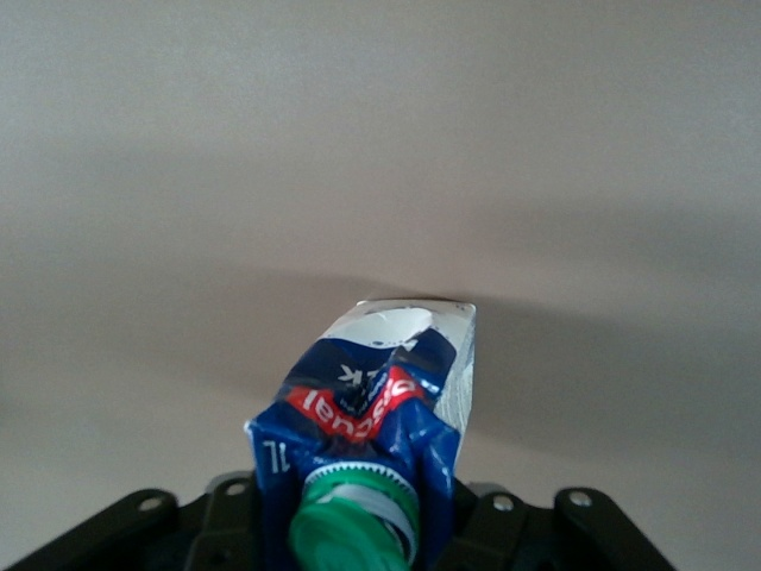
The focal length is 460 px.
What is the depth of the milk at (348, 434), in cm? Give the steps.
Real size ≈ 5.2 cm
Opposite edges: (247, 434), (463, 434)
Size in the image = 463 − 247 = 216 px
Distance from the camera = focal length × real size / size in the image = 460 × 5.2 / 216 = 11.1 cm
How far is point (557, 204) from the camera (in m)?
0.253
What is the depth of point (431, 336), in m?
0.168
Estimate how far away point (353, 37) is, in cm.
24.5
